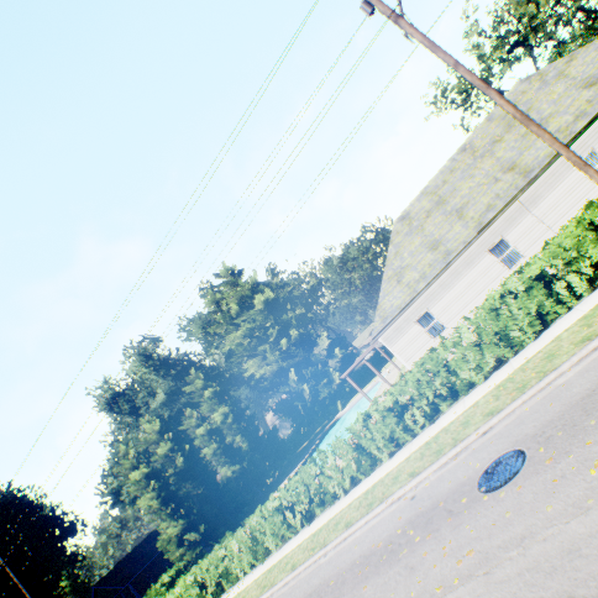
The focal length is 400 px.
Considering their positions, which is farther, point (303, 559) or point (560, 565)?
point (303, 559)

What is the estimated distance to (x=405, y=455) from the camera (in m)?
12.3

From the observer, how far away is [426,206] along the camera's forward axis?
24678mm

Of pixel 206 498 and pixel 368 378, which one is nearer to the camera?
pixel 206 498

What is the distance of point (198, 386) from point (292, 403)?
12.0 metres

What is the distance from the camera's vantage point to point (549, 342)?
10.5 meters

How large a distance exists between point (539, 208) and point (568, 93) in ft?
19.0

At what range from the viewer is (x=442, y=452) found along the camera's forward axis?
999 centimetres

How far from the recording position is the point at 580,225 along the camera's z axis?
11.2 metres

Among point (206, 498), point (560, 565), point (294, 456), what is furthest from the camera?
point (294, 456)

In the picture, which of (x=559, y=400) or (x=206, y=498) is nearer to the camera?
(x=559, y=400)

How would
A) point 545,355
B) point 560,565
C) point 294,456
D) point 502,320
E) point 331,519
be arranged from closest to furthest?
point 560,565 < point 545,355 < point 502,320 < point 331,519 < point 294,456

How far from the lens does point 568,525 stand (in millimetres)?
4871

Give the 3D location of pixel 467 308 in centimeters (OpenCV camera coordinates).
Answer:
(882, 59, 2083)

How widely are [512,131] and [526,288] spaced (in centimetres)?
1422

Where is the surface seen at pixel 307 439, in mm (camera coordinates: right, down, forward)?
(1118, 20231, 54803)

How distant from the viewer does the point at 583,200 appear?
18.8 metres

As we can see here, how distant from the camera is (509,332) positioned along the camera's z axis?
11.9 m

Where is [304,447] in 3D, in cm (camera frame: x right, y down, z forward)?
(65, 1823, 4645)

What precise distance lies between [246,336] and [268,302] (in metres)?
5.42

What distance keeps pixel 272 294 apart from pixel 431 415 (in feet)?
129

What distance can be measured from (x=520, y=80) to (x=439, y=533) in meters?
25.3

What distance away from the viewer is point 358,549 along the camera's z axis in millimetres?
9438
